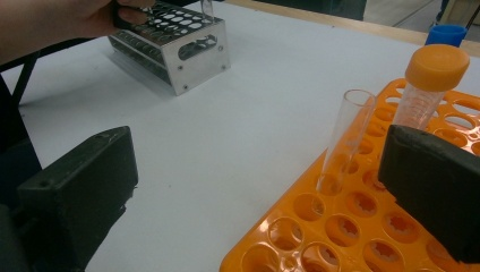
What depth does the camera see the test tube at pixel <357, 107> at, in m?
The depth of the test tube at pixel <357, 107> is 0.116 meters.
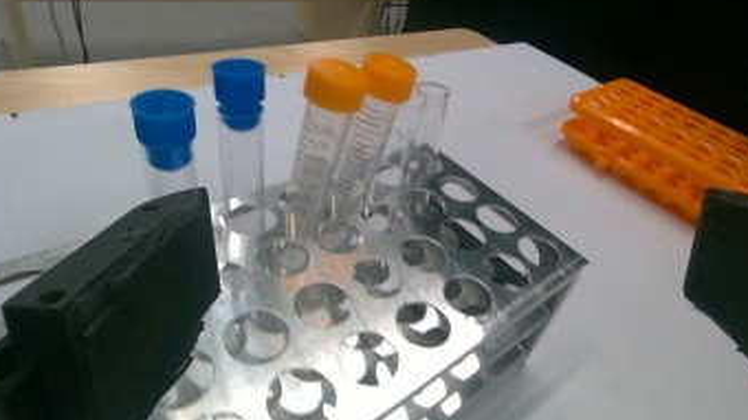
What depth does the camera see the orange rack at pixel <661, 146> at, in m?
The depth of the orange rack at pixel <661, 146> is 0.383 meters.
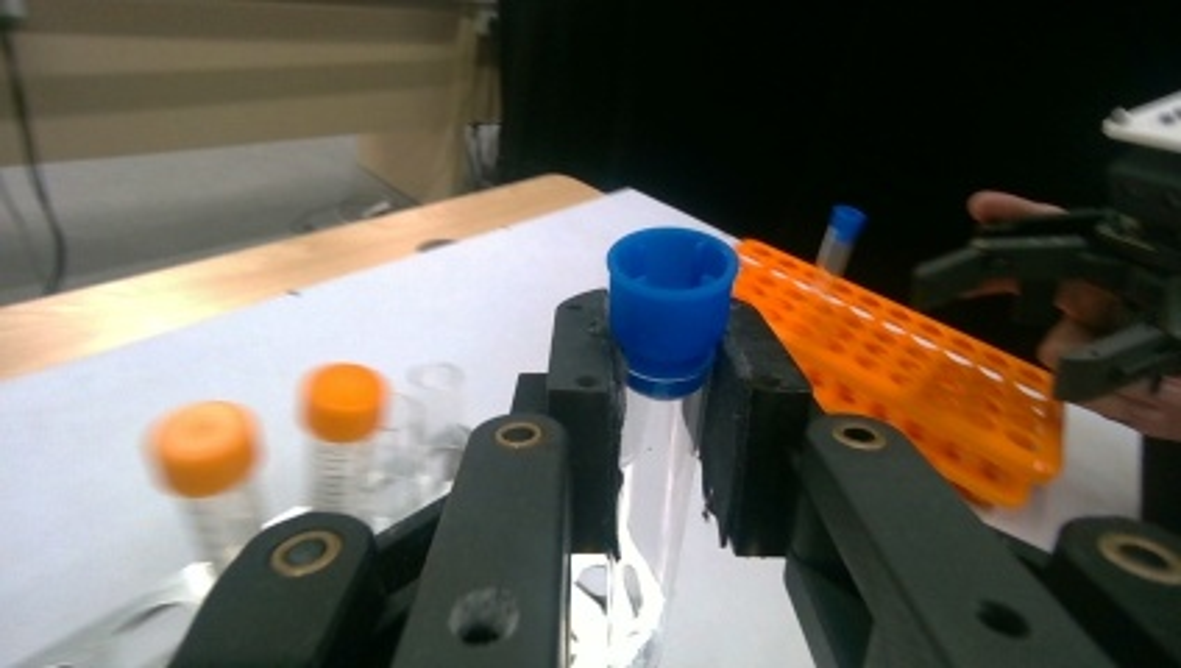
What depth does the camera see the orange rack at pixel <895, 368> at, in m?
The depth of the orange rack at pixel <895, 368> is 0.373 meters.
